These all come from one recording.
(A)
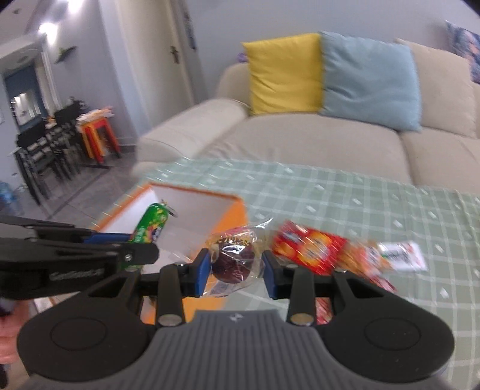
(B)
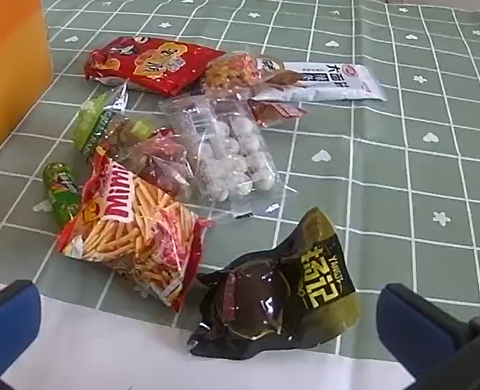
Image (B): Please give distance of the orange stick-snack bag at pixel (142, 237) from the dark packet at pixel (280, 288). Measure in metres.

0.082 metres

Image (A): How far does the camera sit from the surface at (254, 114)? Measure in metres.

1.076 metres

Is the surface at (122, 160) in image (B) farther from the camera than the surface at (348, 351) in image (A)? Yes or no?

yes

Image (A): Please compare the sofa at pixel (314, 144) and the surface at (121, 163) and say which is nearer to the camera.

the sofa at pixel (314, 144)

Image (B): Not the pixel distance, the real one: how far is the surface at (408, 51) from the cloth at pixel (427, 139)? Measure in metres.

0.162 metres

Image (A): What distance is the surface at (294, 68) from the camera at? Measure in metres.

0.879 metres

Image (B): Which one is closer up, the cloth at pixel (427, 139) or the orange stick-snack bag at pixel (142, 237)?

the orange stick-snack bag

